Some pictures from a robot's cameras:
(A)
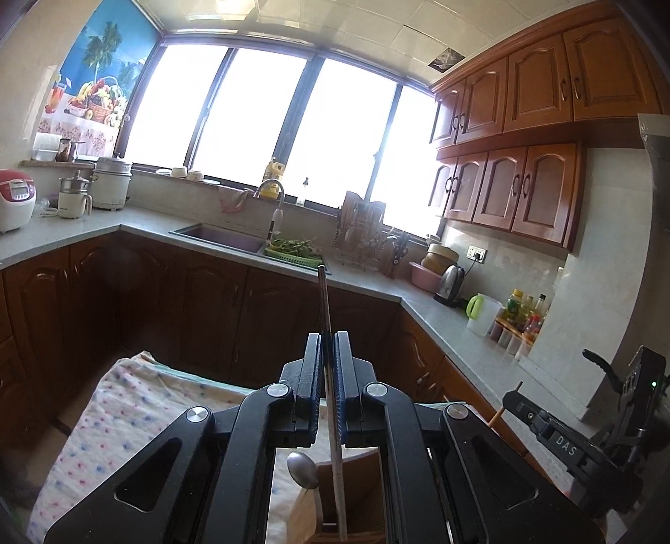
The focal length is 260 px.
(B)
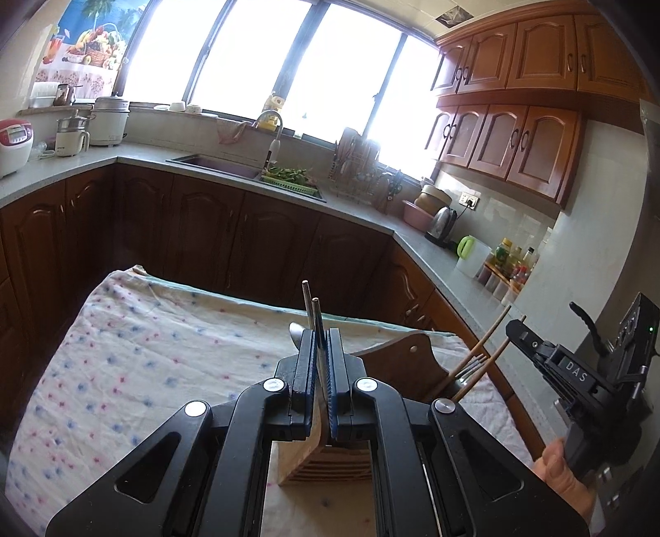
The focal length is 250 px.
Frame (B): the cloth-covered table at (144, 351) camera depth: 0.26 metres
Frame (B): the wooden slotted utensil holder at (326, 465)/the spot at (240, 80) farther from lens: the spot at (240, 80)
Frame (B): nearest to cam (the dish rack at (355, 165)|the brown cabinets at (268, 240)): the brown cabinets
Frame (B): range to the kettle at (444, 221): 1.26 metres
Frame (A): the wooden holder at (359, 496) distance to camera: 0.19 metres
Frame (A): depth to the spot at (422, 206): 1.79 metres
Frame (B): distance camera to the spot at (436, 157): 1.36 metres
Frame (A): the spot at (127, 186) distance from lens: 1.17 metres
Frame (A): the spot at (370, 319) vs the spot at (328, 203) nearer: the spot at (370, 319)
